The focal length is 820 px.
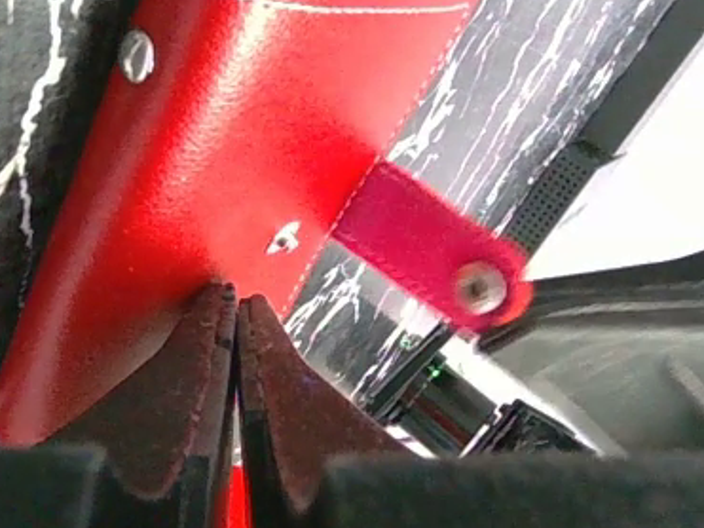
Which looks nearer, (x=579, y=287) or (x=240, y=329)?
(x=240, y=329)

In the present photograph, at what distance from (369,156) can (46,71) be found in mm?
70

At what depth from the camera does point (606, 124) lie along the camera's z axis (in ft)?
1.827

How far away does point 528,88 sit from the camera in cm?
33.3

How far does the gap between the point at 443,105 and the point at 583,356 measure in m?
0.105

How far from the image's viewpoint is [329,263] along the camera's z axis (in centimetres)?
25.4

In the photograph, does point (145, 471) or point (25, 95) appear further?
point (25, 95)

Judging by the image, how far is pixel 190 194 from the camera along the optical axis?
108 mm

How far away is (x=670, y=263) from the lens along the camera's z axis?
0.173 meters

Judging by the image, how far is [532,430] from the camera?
631 mm

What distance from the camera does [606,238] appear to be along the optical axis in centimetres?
82.1

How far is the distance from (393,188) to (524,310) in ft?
0.109

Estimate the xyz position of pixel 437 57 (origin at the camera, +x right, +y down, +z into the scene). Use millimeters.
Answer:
(14, -36, 143)

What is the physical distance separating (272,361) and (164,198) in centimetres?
2.5

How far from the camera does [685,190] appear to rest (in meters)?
0.760

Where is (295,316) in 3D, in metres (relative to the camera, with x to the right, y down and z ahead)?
(-0.019, 0.016, 0.261)

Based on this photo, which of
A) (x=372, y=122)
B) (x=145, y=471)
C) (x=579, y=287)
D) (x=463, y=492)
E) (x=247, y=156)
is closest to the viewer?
(x=463, y=492)

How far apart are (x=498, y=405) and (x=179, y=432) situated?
1.905ft

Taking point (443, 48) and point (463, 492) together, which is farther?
point (443, 48)

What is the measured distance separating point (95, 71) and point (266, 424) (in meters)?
0.050

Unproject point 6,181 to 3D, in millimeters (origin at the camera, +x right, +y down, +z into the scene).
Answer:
(-44, -10, 100)

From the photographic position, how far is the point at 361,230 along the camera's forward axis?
0.160 metres

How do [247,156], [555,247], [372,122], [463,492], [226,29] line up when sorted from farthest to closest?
1. [555,247]
2. [372,122]
3. [247,156]
4. [226,29]
5. [463,492]
